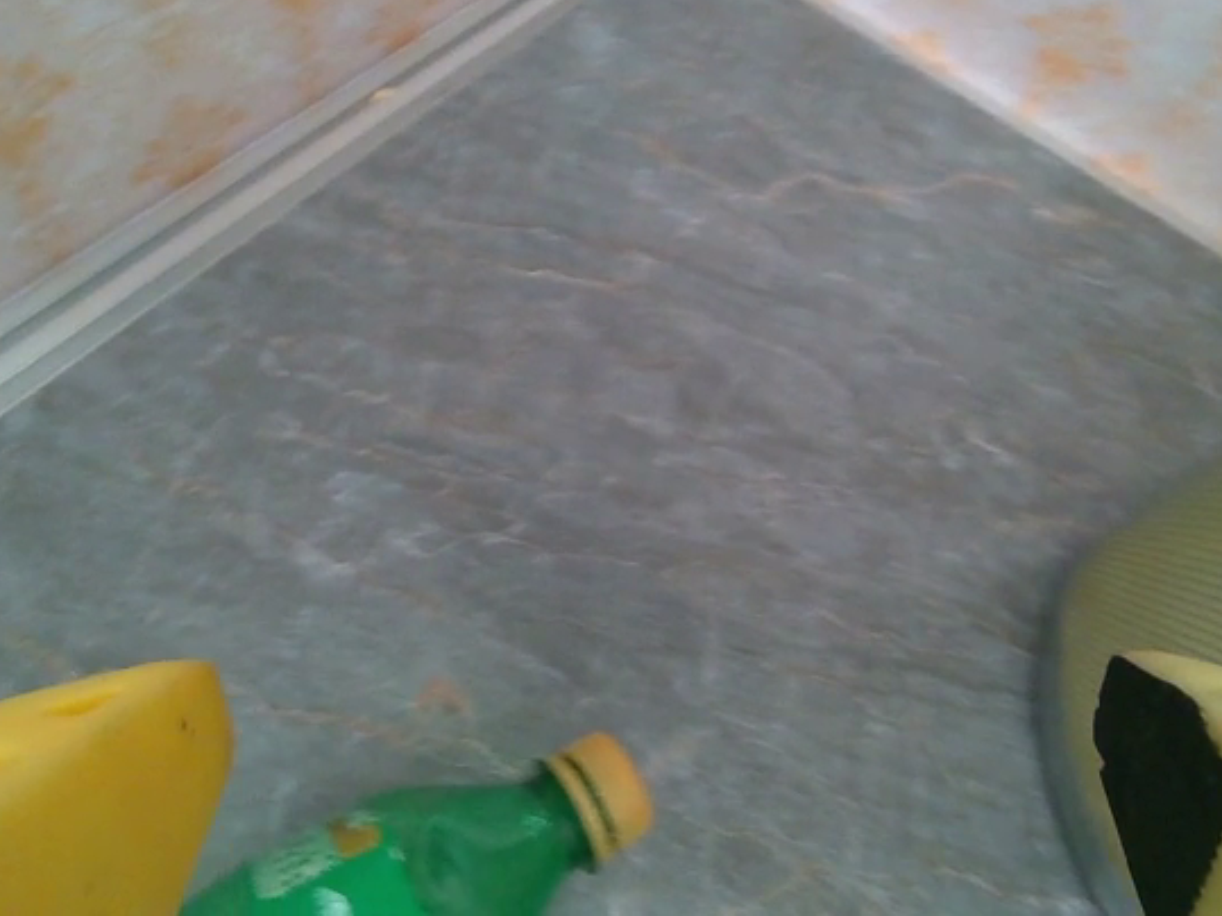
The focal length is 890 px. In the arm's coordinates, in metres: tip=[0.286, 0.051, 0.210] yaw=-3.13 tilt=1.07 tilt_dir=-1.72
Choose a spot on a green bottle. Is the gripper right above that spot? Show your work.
Green bottle: pixel (420, 849)
Going straight down, the gripper lands at: (488, 853)
Error right in the image ≈ -0.017 m
Error up in the image ≈ 0.000 m
Image right, in the arm's axes = (cos(yaw), sin(yaw)) = (cos(-3.13), sin(-3.13)) = (-1.000, -0.012)
Image up, in the arm's axes = (-sin(yaw), cos(yaw)) = (0.012, -1.000)
Move = error right × image right + error up × image up = -0.017 × (-1.000, -0.012) + 0.000 × (0.012, -1.000) = (0.017, 0.000) m
Target = tip + move = (0.286, 0.051) + (0.017, 0.000) = (0.303, 0.051) m
Length of the move = √(0.017² + 0.000²) = 0.017 m
Lined up (within 0.02 m)? 0.017 < 0.02, so yes
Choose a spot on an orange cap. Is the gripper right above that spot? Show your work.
Orange cap: pixel (597, 774)
Going straight down, the gripper lands at: (488, 853)
Error right in the image ≈ 0.027 m
Error up in the image ≈ 0.020 m
Image right, in the arm's axes = (cos(yaw), sin(yaw)) = (cos(-3.13), sin(-3.13)) = (-1.000, -0.012)
Image up, in the arm's axes = (-sin(yaw), cos(yaw)) = (0.012, -1.000)
Move = error right × image right + error up × image up = 0.027 × (-1.000, -0.012) + 0.020 × (0.012, -1.000) = (-0.027, -0.020) m
Target = tip + move = (0.286, 0.051) + (-0.027, -0.020) = (0.259, 0.031) m
Length of the move = √((-0.027)² + (-0.020)²) = 0.034 m
Lined up (within 0.02 m)? 0.034 ≥ 0.02, so no
